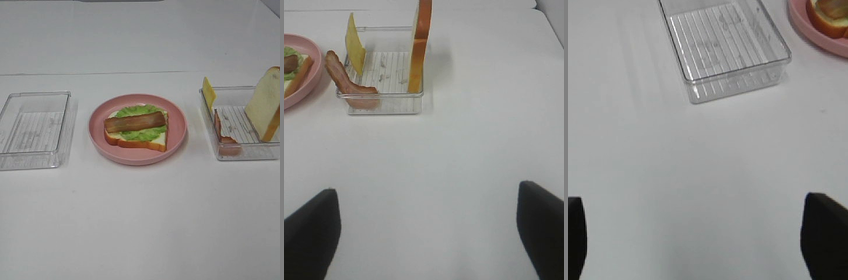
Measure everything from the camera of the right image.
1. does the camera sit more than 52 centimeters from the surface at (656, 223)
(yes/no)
No.
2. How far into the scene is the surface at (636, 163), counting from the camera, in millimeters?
I'd say 407 millimeters.
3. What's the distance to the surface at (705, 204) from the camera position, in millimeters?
The surface at (705, 204) sits about 381 millimeters away.
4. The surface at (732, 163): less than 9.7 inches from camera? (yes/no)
No.
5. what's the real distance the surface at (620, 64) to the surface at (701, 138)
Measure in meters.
Straight line: 0.165 meters.
